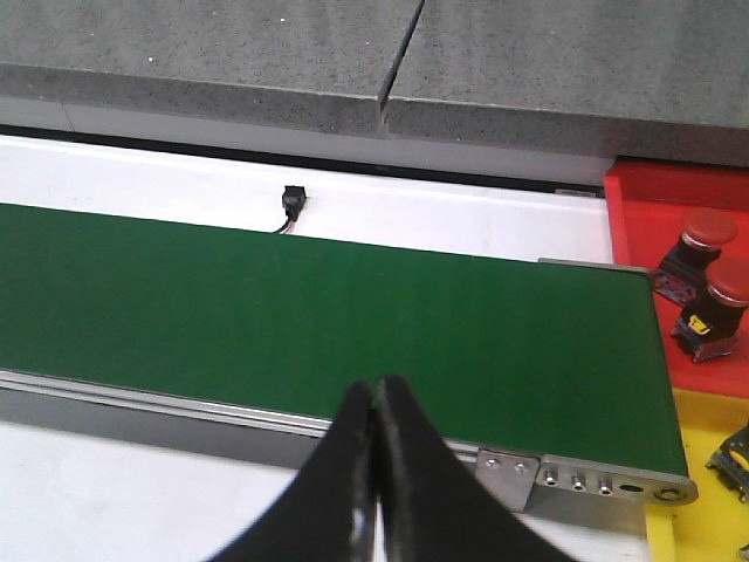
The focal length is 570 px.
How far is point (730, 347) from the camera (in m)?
0.43
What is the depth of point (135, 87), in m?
0.58
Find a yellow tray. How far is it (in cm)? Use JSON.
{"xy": [700, 532], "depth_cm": 35.1}
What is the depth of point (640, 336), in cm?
36.9
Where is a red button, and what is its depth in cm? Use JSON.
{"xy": [710, 227], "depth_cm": 42.8}
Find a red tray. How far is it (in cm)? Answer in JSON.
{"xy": [648, 193], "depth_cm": 55.3}
